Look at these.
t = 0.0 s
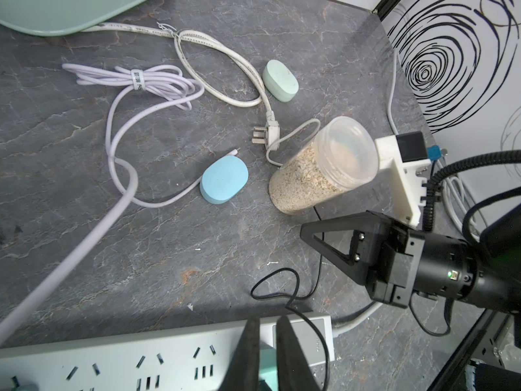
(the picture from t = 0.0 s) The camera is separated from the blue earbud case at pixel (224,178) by 24.8 cm.
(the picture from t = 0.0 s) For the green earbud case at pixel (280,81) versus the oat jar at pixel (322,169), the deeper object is the green earbud case.
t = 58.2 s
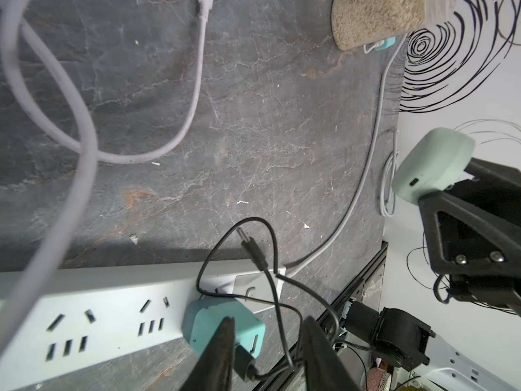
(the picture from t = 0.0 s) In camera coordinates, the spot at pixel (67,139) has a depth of 22.1 cm.
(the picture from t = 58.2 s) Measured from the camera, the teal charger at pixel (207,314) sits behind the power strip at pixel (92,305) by 3.3 cm.
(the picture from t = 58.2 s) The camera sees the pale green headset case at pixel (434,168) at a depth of 14.9 cm.
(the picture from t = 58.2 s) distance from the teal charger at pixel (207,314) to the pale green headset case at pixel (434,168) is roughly 18.4 cm
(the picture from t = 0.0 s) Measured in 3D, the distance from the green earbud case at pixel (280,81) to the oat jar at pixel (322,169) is 18.5 cm.
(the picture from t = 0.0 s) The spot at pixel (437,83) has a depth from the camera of 55.1 cm.
